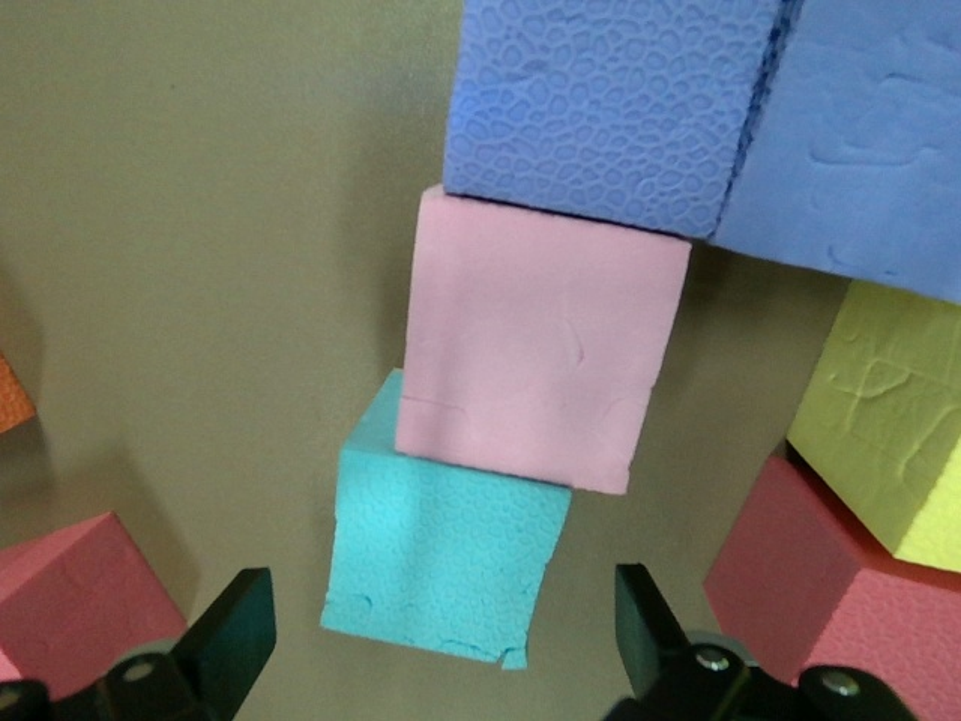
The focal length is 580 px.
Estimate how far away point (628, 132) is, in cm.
11.4
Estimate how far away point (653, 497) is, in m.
0.209
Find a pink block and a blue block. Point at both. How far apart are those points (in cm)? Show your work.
Pink block: at (535, 352), depth ≈ 13.0 cm
Blue block: at (445, 565), depth ≈ 14.8 cm
Difference in the image plane ≈ 5.8 cm
Depth difference = 14.8 - 13.0 = 1.8 cm
Total distance = √(difference in the image plane² + depth difference²) = √(5.8² + 1.8²) = 6.1 cm
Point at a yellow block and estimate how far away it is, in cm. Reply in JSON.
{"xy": [885, 430], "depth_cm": 15.3}
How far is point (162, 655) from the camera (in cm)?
10.8
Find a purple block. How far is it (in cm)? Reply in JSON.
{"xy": [614, 98], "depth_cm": 11.2}
